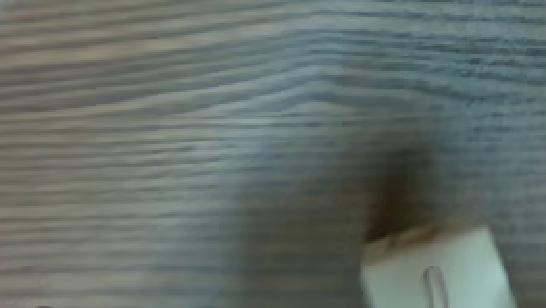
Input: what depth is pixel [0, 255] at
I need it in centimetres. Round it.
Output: Maybe 19 centimetres.
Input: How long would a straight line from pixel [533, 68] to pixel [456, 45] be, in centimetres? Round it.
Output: About 2 centimetres apart.
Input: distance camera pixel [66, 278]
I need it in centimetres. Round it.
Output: Around 18 centimetres.
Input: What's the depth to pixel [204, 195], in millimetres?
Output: It's about 174 millimetres away.
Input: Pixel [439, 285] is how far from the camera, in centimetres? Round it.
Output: The depth is 13 centimetres.
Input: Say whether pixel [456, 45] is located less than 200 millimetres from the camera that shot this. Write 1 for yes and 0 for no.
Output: 1
